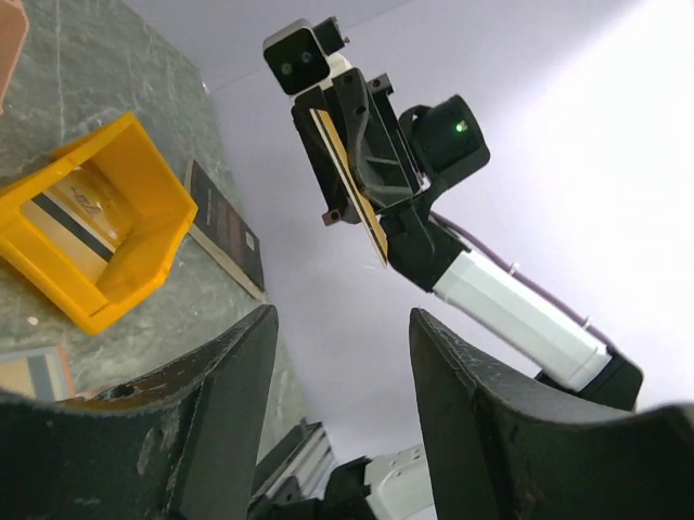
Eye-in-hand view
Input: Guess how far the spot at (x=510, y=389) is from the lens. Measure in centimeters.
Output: 7.7 cm
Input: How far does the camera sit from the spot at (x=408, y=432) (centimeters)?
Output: 77.7 cm
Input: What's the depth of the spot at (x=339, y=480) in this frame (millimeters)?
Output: 500 mm
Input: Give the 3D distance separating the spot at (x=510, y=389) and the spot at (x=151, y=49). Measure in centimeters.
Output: 77.7 cm
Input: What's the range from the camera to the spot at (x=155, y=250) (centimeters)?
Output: 39.6 cm
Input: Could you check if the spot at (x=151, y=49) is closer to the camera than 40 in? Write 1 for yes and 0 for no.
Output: 1
